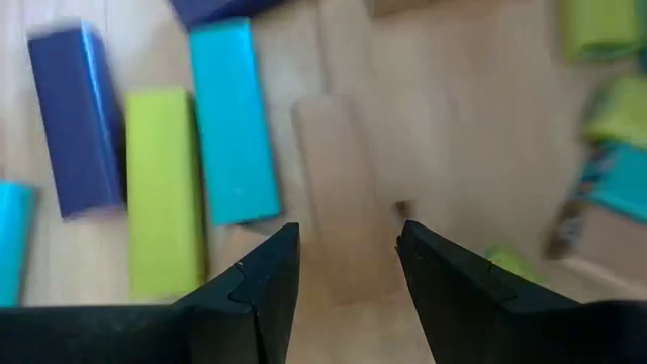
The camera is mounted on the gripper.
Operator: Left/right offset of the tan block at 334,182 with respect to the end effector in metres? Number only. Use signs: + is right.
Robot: -0.006
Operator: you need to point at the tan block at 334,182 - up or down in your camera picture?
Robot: up
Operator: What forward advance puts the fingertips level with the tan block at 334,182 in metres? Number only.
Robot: 0.022
